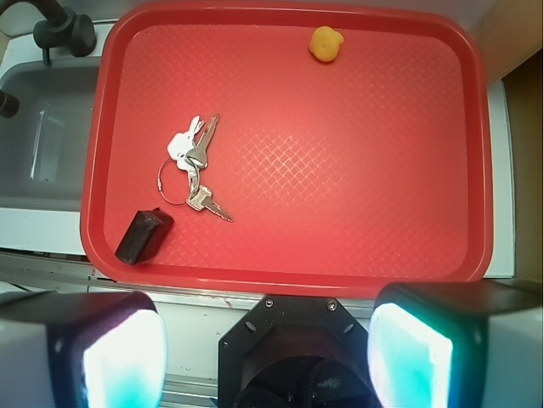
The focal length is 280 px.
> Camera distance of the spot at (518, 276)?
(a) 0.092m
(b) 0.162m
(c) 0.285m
c
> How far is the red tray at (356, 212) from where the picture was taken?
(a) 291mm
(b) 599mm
a
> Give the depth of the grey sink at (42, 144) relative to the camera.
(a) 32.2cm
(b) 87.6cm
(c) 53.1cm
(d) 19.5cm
a
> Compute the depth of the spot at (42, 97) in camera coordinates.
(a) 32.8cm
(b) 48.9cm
a
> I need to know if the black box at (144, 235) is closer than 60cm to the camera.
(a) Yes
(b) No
a
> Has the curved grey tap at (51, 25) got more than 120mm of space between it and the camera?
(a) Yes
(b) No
a
